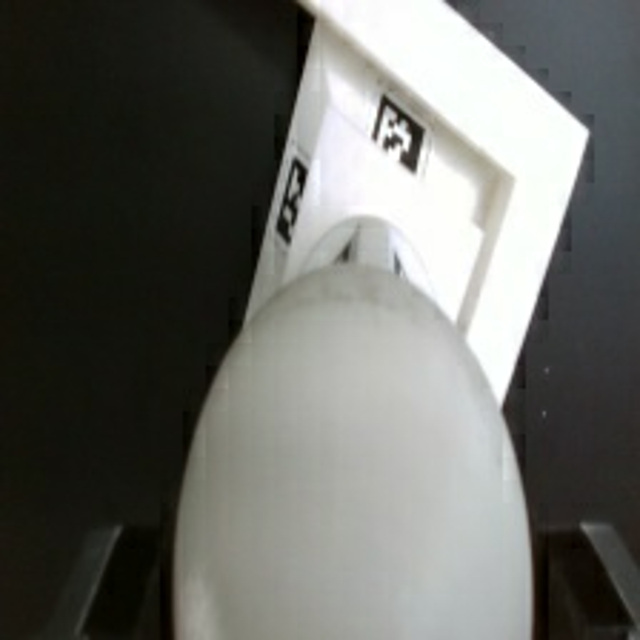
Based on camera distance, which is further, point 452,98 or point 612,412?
point 612,412

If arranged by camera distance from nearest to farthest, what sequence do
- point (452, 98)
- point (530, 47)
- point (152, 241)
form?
point (452, 98), point (530, 47), point (152, 241)

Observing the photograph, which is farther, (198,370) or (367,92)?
(198,370)

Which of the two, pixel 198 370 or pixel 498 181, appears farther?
pixel 198 370

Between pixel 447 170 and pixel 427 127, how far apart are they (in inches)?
0.52

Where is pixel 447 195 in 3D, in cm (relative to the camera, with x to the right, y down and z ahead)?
(5.1, -2.8, 19.0)

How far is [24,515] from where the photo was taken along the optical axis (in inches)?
9.47

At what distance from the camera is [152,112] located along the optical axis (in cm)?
20.7

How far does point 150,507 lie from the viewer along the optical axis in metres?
0.235

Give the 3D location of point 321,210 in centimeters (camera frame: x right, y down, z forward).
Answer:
(-0.1, -1.9, 14.7)

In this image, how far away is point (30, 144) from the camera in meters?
0.213

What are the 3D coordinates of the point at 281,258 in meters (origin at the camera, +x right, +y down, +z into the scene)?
(-0.019, -0.014, 0.199)

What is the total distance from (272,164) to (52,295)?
11.6cm

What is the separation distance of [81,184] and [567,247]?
0.224m

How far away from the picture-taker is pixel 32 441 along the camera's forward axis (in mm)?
234

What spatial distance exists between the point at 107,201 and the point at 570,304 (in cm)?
21.6

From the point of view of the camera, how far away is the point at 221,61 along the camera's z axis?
0.663ft

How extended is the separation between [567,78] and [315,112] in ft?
0.354

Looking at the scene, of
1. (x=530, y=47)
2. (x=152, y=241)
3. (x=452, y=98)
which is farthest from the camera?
(x=152, y=241)

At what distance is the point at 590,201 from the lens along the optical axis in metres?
0.200

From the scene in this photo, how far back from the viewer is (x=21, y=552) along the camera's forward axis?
0.244m

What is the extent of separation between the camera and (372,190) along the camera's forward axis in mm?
145

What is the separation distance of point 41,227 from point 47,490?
0.257 ft
